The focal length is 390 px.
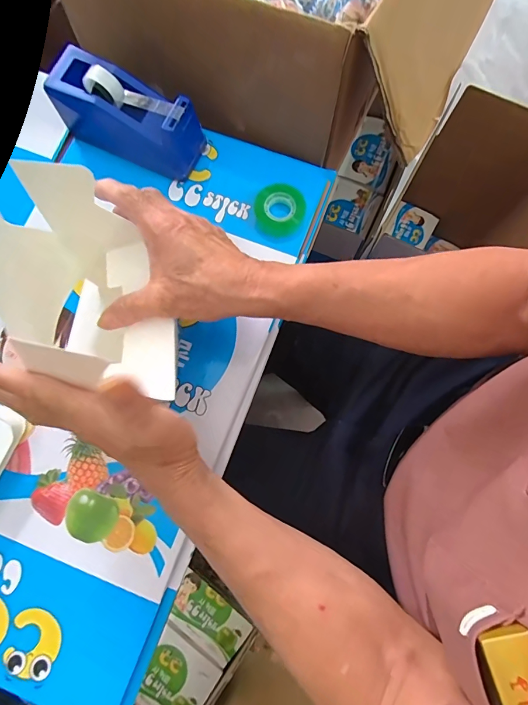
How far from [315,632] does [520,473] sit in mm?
168

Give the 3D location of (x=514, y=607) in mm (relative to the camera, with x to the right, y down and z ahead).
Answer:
(114, 116, 177)

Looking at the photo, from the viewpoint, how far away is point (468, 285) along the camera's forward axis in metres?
0.28

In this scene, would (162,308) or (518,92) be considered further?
(518,92)

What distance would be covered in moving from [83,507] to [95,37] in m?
0.50

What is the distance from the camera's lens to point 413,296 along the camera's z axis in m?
0.29

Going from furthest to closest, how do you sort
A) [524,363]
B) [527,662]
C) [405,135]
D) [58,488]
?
1. [405,135]
2. [58,488]
3. [524,363]
4. [527,662]

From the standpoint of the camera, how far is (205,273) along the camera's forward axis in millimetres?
290

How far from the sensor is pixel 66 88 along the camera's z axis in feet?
1.28

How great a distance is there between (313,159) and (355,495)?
15.14 inches

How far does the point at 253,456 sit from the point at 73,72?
18.52 inches

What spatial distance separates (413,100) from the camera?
41.4 cm

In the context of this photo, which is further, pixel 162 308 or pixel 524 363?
pixel 162 308

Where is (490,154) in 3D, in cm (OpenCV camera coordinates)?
(44.2, -38.6, 75.3)

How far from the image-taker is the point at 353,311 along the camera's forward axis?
0.986 feet

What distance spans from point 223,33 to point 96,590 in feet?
1.72

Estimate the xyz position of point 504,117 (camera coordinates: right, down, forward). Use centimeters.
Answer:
(41.6, -40.5, 66.7)

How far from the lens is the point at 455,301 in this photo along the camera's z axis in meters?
0.29

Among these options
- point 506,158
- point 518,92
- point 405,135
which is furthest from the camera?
point 518,92

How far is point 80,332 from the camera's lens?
16.19 inches

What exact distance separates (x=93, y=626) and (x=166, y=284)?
309 mm

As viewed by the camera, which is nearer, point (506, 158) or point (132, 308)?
point (132, 308)

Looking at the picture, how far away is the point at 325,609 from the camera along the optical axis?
26.9 cm
